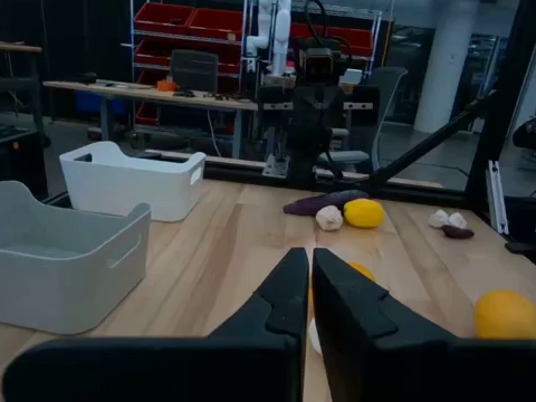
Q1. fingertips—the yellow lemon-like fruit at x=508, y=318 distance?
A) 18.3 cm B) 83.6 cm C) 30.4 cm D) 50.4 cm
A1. C

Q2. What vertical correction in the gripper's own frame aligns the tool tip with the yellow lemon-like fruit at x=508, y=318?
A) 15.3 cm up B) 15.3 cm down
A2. B

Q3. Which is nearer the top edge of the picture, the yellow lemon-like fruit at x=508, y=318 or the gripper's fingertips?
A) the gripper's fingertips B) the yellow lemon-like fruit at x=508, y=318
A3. A

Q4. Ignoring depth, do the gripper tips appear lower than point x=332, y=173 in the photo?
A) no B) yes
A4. B

